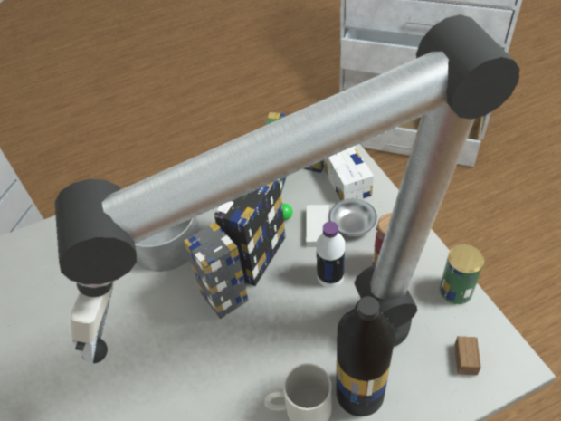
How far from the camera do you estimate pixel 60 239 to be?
25.19 inches

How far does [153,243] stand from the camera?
4.243 feet

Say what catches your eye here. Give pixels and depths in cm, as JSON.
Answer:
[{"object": "bottle", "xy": [330, 255], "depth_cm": 110.3}, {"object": "box", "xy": [217, 269], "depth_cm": 104.5}]

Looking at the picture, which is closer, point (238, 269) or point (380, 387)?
point (380, 387)

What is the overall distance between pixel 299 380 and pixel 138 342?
1.118 feet

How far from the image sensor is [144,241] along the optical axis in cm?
129.8

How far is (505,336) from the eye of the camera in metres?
1.095

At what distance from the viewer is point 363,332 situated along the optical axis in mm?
822

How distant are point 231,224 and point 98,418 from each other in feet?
1.415

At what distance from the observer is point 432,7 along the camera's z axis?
2.264 meters

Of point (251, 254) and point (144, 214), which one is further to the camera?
point (251, 254)

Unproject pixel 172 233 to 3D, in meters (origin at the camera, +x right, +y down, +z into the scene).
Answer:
(-0.248, 0.052, 1.308)

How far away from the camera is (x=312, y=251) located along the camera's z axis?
1254mm

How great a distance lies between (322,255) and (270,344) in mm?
201

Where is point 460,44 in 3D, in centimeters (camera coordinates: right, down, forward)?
(20.5, -18.9, 65.2)

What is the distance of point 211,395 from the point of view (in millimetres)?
1060

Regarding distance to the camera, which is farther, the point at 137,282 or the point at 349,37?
the point at 349,37

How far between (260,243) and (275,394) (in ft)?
1.009
